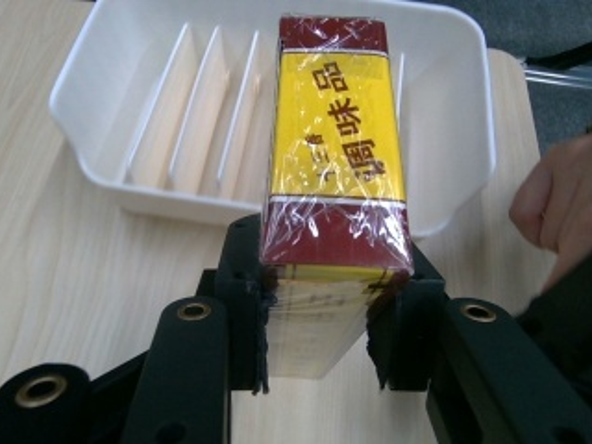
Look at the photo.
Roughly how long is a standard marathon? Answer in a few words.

About 42 kilometres

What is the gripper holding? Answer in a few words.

A plastic-wrapped seasoning box

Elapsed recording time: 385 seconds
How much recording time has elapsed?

The elapsed recording time is 385 seconds.

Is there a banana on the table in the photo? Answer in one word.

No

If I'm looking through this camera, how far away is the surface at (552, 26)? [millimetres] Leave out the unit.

1357

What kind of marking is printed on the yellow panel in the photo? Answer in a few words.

Dark red Chinese characters

